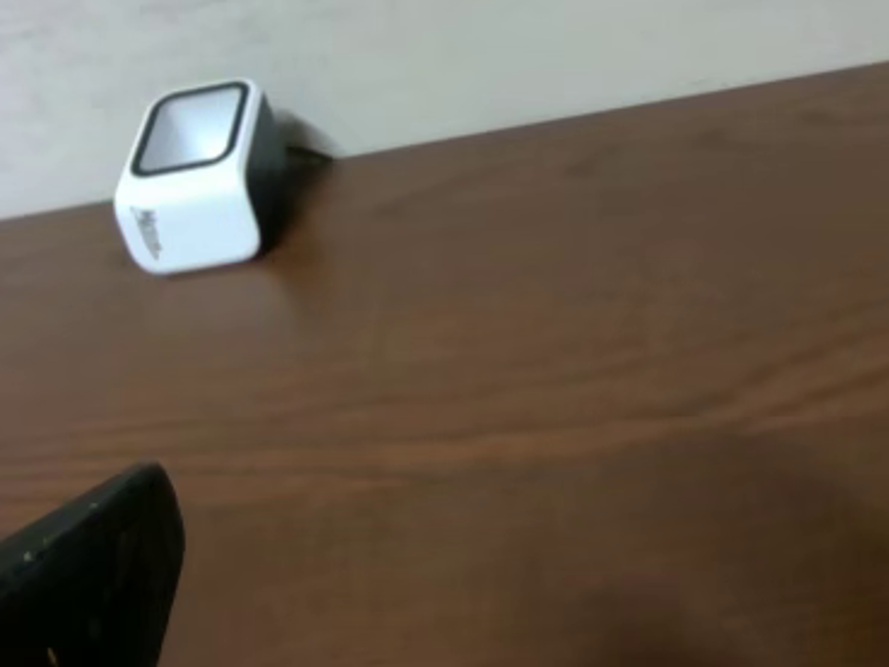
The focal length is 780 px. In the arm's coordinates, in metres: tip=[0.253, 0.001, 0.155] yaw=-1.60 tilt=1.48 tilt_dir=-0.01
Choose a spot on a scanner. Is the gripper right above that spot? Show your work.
Scanner: pixel (198, 181)
Spot straight below the gripper: below the picture
Error right in the picture ≈ -0.242 m
Error up in the picture ≈ 0.363 m
Picture right, in the arm's axes = (cos(yaw), sin(yaw)) = (cos(-1.60), sin(-1.60)) = (-0.029, -1.000)
Picture up, in the arm's axes = (-sin(yaw), cos(yaw)) = (1.000, -0.029)
Move = error right · picture right + error up · picture up = -0.242 · (-0.029, -1.000) + 0.363 · (1.000, -0.029) = (0.370, 0.231) m
Target = tip + move = (0.253, 0.001) + (0.370, 0.231) = (0.623, 0.232) m
Distance to move = √(0.370² + 0.231²) = 0.436 m
Lined up (within 0.02 m)? 0.436 ≥ 0.02, so no
